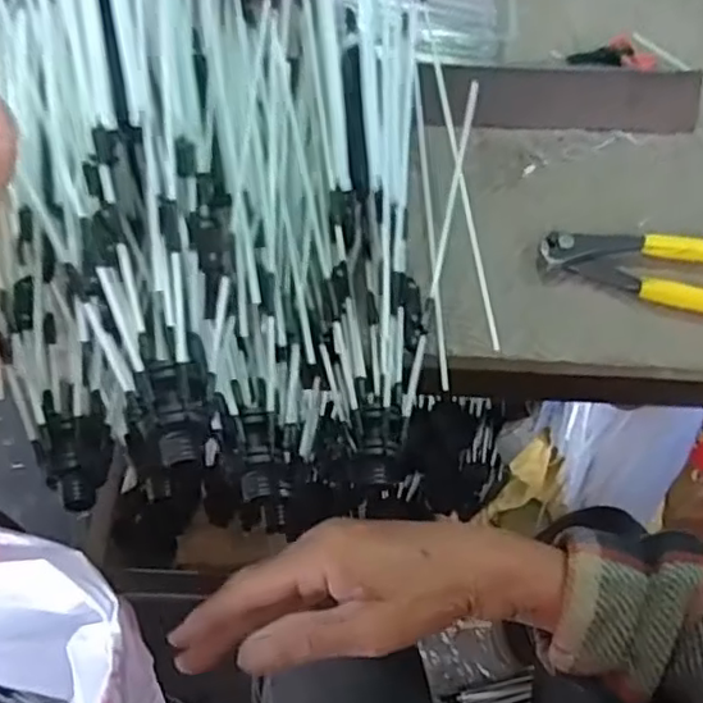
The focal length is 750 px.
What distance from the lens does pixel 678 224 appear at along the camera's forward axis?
0.492 m

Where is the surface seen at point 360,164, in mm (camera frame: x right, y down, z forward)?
(7, -92, 415)

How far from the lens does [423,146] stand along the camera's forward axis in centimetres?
46.7

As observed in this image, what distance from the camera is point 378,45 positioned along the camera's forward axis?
44.8 centimetres

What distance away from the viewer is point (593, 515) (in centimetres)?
59.0

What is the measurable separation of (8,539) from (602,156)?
591mm

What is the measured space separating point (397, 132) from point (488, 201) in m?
0.080

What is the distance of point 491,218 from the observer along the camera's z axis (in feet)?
1.568

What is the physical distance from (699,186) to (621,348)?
0.156 meters

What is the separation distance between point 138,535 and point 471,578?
0.883 meters

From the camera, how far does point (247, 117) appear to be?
0.415m

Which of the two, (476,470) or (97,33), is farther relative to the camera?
(476,470)

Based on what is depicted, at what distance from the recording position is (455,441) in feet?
2.598

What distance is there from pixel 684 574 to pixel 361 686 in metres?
0.320

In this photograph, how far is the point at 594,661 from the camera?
295 millimetres

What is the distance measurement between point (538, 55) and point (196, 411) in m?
0.420

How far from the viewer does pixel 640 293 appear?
1.452ft

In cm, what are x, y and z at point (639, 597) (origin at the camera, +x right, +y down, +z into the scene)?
(12.4, 10.6, 29.8)

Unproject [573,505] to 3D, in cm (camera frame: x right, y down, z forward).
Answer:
(29.0, 20.2, 93.0)
